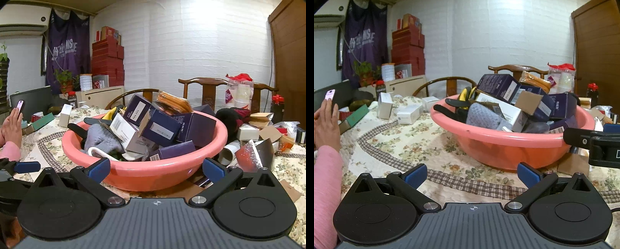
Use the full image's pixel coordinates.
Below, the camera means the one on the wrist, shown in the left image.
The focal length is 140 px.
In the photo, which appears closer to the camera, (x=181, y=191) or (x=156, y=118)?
(x=181, y=191)

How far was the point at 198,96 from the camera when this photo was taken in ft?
4.575

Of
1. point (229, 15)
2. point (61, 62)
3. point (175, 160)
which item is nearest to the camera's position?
point (175, 160)

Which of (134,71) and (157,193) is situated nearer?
(157,193)

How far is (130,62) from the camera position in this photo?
63.27 inches

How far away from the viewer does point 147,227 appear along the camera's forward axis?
0.041 metres

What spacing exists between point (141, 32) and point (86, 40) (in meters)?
0.792

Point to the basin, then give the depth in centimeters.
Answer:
(145,172), 15.5 centimeters

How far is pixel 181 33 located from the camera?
4.143 ft

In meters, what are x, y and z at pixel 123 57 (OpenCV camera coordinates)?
(-0.421, -0.817, 1.621)

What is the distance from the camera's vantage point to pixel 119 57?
5.044 feet

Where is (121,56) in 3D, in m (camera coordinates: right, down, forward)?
(-0.440, -0.816, 1.566)

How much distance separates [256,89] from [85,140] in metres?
1.289

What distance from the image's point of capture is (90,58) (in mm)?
1682

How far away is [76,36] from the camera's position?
4.454 ft

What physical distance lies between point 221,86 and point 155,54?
0.791 meters

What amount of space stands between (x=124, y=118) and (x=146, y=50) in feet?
4.712

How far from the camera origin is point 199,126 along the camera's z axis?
0.804 ft
